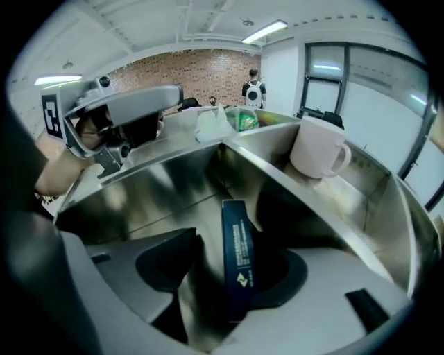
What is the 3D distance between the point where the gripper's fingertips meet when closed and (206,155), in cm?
7.7

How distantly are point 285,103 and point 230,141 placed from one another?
310.0 centimetres

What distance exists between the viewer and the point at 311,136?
12.9 centimetres

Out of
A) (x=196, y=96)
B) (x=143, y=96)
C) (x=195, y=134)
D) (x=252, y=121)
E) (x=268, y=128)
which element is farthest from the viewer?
(x=196, y=96)

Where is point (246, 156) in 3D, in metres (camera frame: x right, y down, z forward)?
(0.021, -0.018, 0.087)

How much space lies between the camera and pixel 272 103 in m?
2.427

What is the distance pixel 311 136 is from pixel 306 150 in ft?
0.081

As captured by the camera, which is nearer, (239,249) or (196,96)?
(239,249)

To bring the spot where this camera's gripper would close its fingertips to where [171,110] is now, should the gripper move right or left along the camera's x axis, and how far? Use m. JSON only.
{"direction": "left", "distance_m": 1.457}

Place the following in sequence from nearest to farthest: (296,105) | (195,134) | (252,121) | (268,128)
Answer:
(268,128) < (252,121) < (195,134) < (296,105)

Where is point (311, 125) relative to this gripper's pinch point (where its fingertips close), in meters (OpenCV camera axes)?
(0.145, -0.133, 0.018)

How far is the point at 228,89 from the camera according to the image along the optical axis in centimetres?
264.9

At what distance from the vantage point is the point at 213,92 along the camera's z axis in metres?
2.594

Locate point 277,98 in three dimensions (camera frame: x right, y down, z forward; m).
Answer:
(1.460, -2.115, 2.213)

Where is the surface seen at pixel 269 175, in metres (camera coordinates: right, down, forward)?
(0.034, -0.002, 0.072)

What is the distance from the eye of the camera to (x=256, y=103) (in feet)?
5.813

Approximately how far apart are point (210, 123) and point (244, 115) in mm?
100

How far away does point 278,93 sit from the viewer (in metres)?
2.097

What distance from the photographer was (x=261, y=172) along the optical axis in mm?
77

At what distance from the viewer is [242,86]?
8.704 ft

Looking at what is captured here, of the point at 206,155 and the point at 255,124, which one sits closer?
the point at 206,155

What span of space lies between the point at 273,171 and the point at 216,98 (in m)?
3.602

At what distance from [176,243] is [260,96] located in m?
2.400

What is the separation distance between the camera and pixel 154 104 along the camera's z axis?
8.3 cm

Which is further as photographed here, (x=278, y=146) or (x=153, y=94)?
(x=278, y=146)

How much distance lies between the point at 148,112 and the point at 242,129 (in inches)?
10.55

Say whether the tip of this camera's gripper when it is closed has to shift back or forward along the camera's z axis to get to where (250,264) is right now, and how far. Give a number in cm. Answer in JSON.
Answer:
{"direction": "back", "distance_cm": 3.8}
